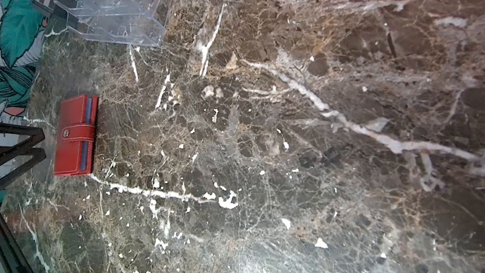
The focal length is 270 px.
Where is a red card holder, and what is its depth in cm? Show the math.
Position in the image: (73, 163)
Edge pixels: (72, 175), (79, 96)
Apparent size = sqrt((79 - 72)^2 + (175 - 96)^2) = 79 px
Real size ≈ 10.4 cm
Distance from the camera = focal length * real size / apparent size = 270 * 10.4 / 79 = 35.5 cm
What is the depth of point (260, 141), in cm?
22.3
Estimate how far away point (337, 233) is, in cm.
18.0
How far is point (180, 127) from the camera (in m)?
0.281
